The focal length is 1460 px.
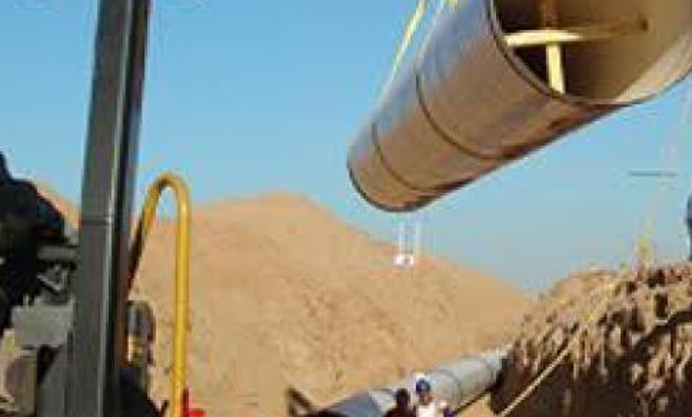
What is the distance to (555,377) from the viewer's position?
68.8 feet

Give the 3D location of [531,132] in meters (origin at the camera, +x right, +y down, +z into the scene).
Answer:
(0.86, -0.35, 6.78)

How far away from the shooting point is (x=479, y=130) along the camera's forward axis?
697 centimetres

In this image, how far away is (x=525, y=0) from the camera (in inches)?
288

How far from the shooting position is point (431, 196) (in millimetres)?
9010

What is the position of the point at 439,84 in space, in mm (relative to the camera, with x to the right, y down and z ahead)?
(444, -588, 6966)

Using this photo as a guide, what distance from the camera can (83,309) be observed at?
12.3 feet

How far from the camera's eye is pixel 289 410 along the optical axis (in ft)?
66.9

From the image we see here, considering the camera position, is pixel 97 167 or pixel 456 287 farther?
pixel 456 287

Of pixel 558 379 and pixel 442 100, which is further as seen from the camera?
pixel 558 379

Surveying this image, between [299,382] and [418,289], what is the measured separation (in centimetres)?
1273

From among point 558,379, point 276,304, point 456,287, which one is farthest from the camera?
point 456,287

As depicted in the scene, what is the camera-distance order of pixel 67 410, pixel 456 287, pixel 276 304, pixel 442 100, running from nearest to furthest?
1. pixel 67 410
2. pixel 442 100
3. pixel 276 304
4. pixel 456 287

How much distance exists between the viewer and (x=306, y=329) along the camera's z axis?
27.3m

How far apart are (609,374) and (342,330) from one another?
37.3 feet

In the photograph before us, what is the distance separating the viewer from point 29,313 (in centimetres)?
377

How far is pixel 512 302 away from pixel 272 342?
1790 centimetres

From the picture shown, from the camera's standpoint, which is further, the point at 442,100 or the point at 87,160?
the point at 442,100

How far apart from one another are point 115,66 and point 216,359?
1738 cm

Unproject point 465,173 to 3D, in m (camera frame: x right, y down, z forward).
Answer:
(0.65, -0.19, 8.00)

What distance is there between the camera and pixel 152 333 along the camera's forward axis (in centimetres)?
442

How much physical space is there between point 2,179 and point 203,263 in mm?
24678

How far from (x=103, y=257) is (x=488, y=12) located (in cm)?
275
